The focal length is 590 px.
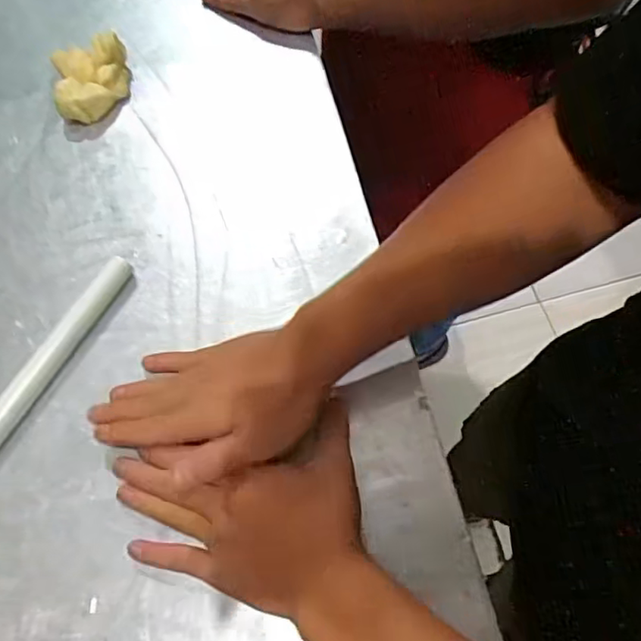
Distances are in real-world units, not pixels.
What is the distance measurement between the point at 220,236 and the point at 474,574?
0.311 metres

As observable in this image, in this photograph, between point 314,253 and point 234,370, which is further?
point 314,253

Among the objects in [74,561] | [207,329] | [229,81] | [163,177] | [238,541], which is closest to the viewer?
[238,541]

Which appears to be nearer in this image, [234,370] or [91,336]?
[234,370]

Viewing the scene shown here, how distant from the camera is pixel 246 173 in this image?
1.668 ft

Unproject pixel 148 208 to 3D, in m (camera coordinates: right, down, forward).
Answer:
(-0.143, -0.092, 0.486)

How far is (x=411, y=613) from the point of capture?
0.285m

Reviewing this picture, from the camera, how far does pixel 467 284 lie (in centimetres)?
33.8

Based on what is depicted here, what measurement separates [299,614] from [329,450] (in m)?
0.095

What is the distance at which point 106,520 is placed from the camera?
1.274 feet

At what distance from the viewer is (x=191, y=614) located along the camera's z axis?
1.197 feet

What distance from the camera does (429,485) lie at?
1.300 feet

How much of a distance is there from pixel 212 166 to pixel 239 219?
2.42 inches

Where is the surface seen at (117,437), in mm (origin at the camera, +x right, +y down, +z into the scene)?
(-135, 78, 391)

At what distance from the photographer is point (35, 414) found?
0.415m

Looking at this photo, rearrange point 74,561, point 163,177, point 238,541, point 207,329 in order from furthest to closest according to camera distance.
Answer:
point 163,177
point 207,329
point 74,561
point 238,541

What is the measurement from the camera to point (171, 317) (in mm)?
444

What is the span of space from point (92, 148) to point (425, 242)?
1.085 feet

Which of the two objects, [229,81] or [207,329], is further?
[229,81]

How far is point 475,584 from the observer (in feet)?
1.220

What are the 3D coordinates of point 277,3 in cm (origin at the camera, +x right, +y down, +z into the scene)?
(-4.0, -29.5, 54.6)

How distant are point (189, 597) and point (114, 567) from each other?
0.171 ft

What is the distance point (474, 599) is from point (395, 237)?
23.1 cm
